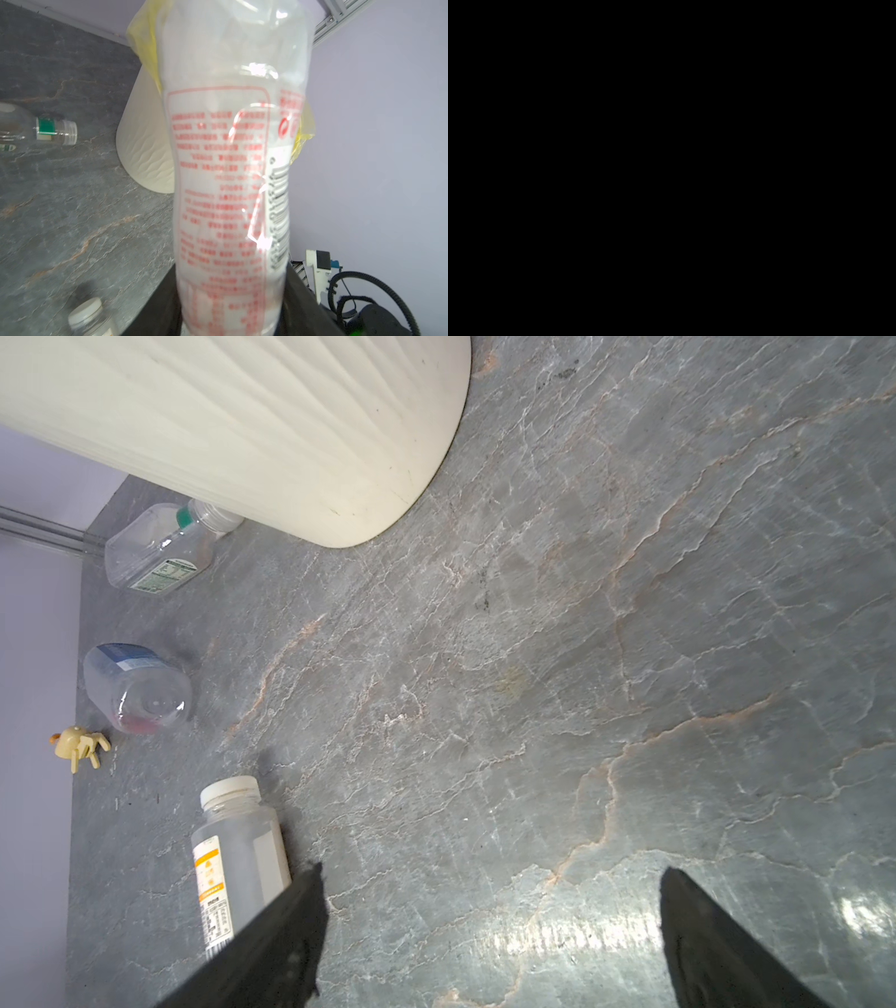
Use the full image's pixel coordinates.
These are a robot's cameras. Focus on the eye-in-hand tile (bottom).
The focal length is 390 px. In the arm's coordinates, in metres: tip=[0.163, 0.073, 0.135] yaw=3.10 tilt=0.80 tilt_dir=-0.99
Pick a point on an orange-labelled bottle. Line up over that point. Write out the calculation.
Orange-labelled bottle: pixel (238, 863)
Going straight down, the gripper lands at: (610, 807)
Gap right in the image ~ -0.260 m
Gap up in the image ~ -0.052 m
Image right, in the arm's axes = (cos(yaw), sin(yaw)) = (cos(3.10), sin(3.10)) = (-0.999, 0.042)
Image up, in the arm's axes = (-sin(yaw), cos(yaw)) = (-0.042, -0.999)
Move = gap right * image right + gap up * image up = -0.260 * (-0.999, 0.042) + (-0.052) * (-0.042, -0.999) = (0.262, 0.041) m
Target = tip + move = (0.163, 0.073) + (0.262, 0.041) = (0.425, 0.114) m
Length of the move = sqrt(0.262**2 + 0.041**2) = 0.265 m
Lined up to begin with (within 0.02 m)? 0.265 >= 0.02, so no
